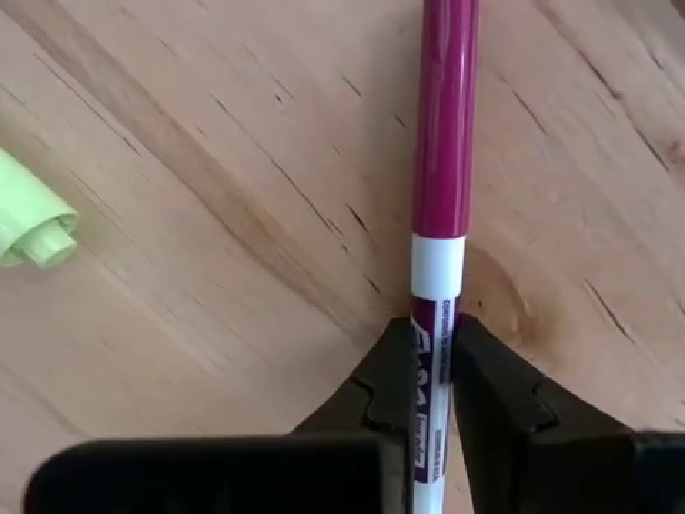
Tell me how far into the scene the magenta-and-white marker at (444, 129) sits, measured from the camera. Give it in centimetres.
7.6
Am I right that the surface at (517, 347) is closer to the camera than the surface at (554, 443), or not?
No
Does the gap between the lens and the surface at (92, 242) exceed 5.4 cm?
Yes
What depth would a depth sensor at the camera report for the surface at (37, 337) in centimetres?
10.8
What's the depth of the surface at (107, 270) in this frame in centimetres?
10.1
